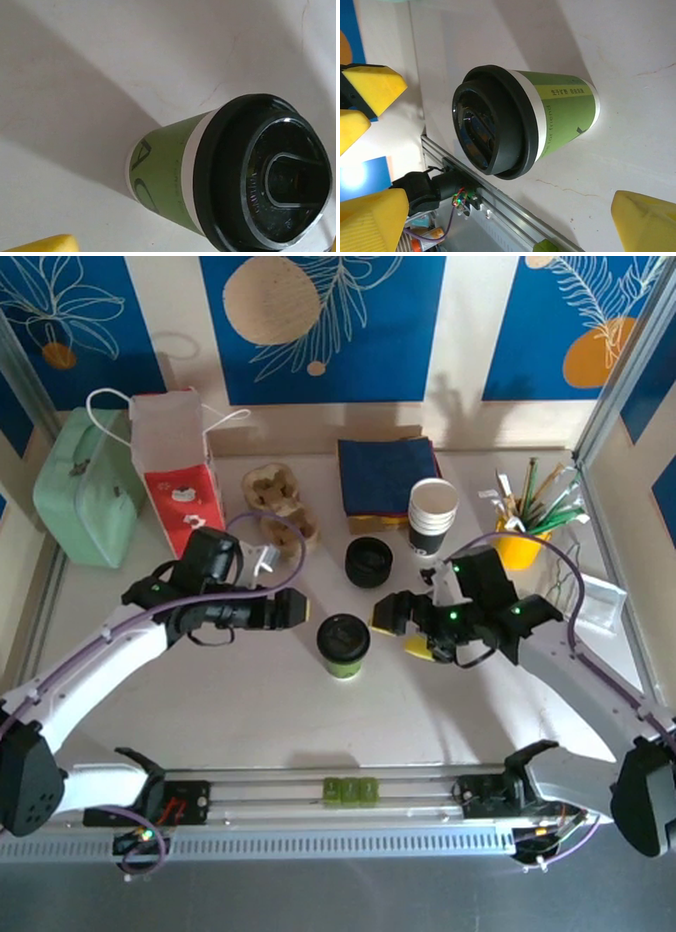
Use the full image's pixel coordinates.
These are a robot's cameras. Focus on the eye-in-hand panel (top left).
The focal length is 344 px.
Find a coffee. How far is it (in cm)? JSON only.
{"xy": [221, 178], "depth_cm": 16.0}
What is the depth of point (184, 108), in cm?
29.4
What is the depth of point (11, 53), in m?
0.218
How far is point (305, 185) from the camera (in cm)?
19.3
